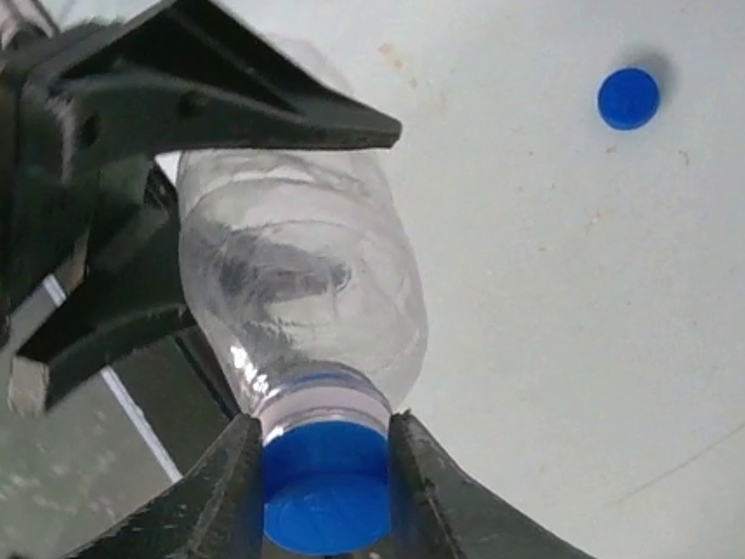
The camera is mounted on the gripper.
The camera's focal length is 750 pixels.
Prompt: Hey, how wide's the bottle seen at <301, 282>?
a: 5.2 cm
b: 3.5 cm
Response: a

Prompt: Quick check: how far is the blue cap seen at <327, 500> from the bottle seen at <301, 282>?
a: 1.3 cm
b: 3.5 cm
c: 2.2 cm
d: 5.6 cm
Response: d

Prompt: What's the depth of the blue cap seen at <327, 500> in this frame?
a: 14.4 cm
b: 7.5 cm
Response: a

